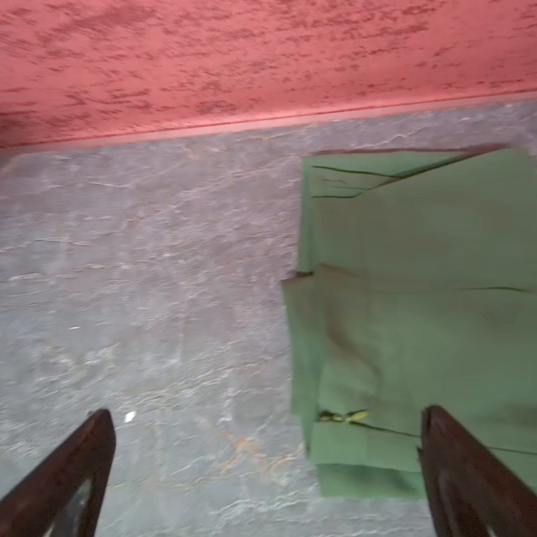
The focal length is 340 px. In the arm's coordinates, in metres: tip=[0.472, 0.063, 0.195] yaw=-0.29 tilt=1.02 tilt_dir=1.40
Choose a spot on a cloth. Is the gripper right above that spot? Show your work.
Cloth: at (438, 310)
Where the gripper would land: (309, 448)
Offset right in the picture: about 0.099 m
Offset up in the picture: about 0.080 m
Picture right, in the arm's axes = (cos(yaw), sin(yaw)) = (cos(-0.29), sin(-0.29)) = (0.958, -0.286)
Picture up, in the arm's axes = (-sin(yaw), cos(yaw)) = (0.286, 0.958)
Move = offset right * picture right + offset up * picture up = 0.099 * (0.958, -0.286) + 0.080 * (0.286, 0.958) = (0.118, 0.048) m
New position = tip + move = (0.472, 0.063) + (0.118, 0.048) = (0.590, 0.111) m
Distance to move = sqrt(0.118^2 + 0.048^2) = 0.127 m
Lined up (within 0.02 m)? 0.127 >= 0.02, so no
